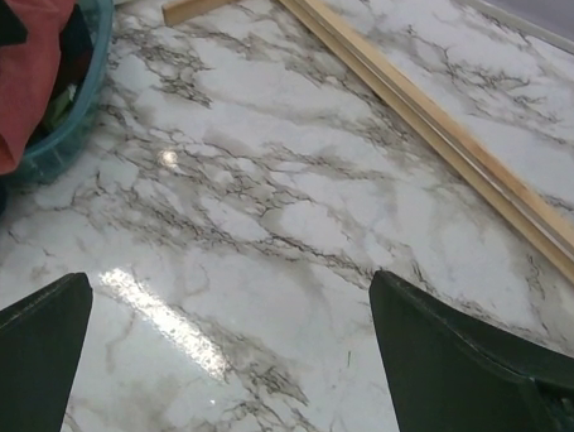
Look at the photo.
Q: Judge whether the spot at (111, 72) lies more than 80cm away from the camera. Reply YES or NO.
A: NO
